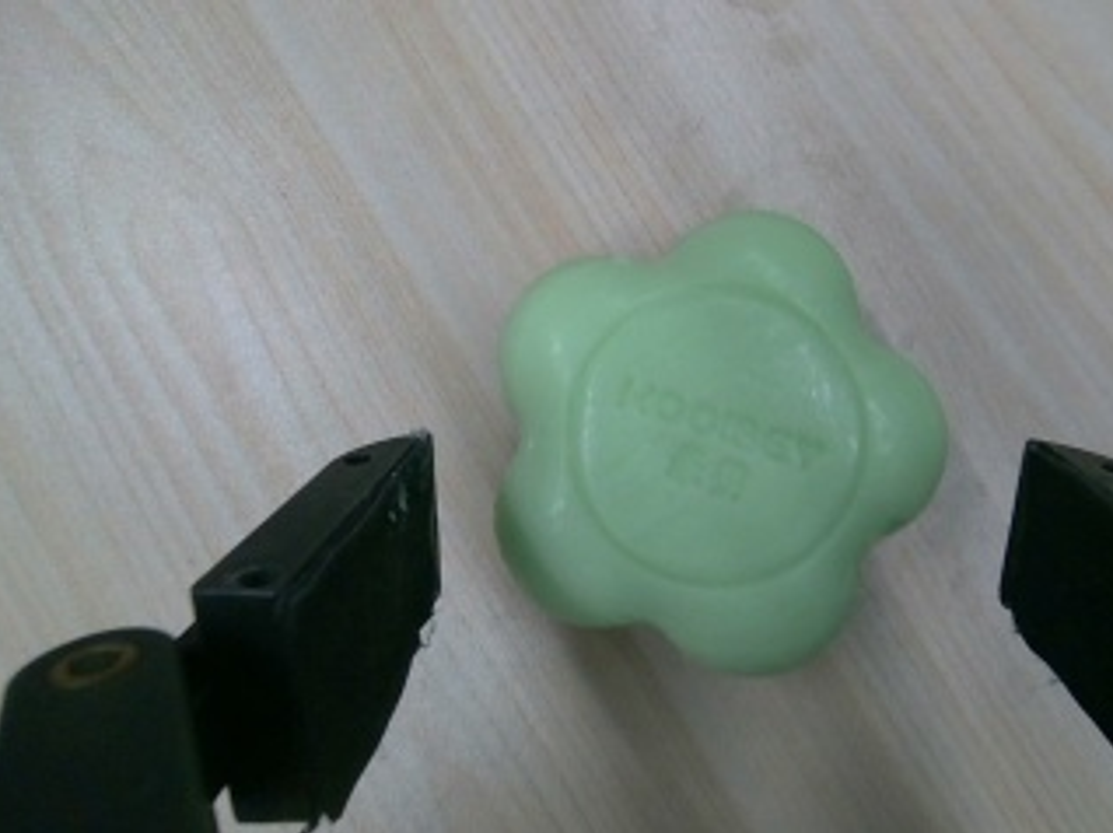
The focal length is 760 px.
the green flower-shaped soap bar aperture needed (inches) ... 2.2
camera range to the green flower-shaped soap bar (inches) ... 3.9
